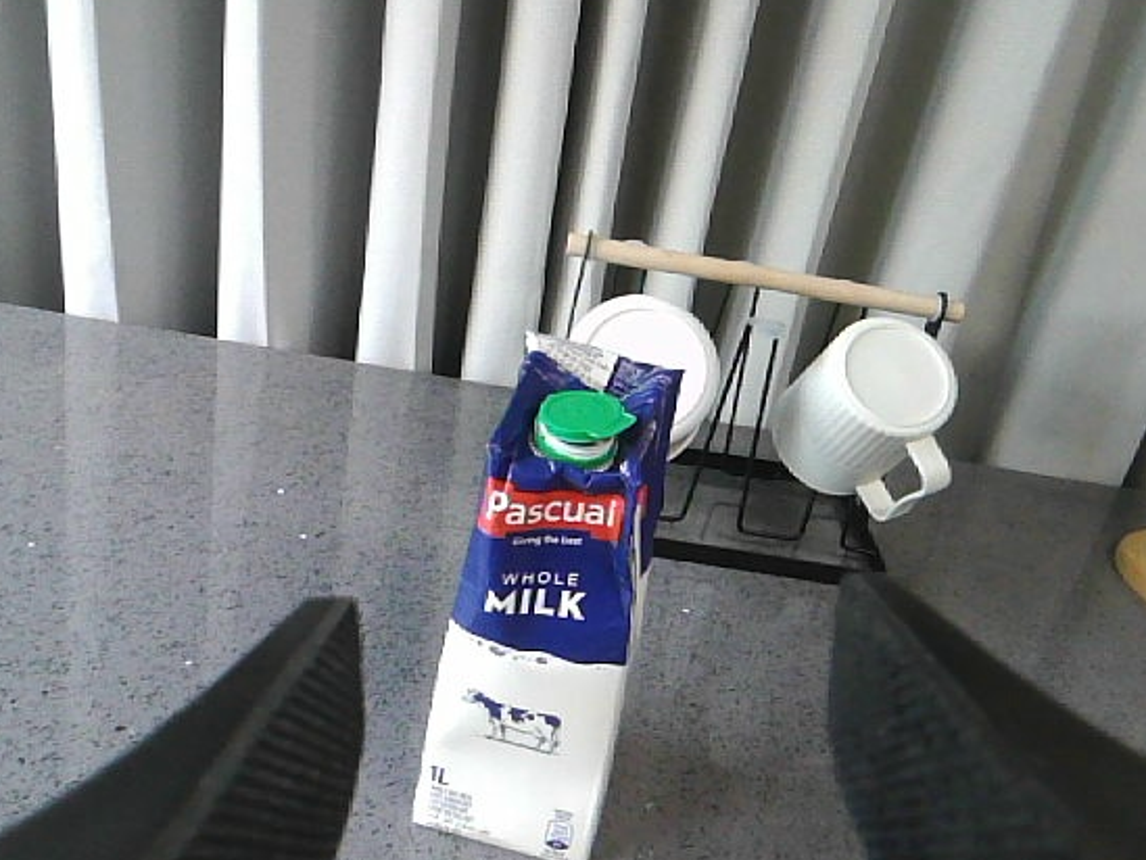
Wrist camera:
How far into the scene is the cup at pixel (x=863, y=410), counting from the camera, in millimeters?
572 millimeters

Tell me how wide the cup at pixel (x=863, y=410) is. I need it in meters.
0.117 meters

